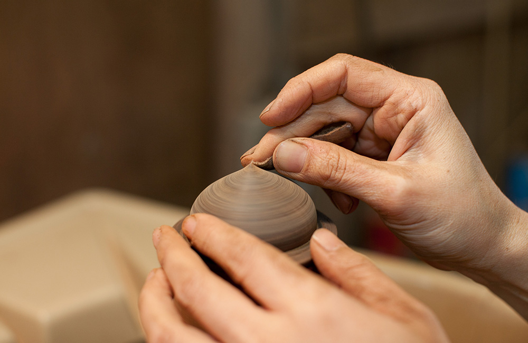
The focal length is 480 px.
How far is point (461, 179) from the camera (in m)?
0.245
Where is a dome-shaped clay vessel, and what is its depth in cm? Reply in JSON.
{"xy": [264, 209], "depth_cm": 21.9}
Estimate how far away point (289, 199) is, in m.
0.227
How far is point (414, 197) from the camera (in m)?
0.231
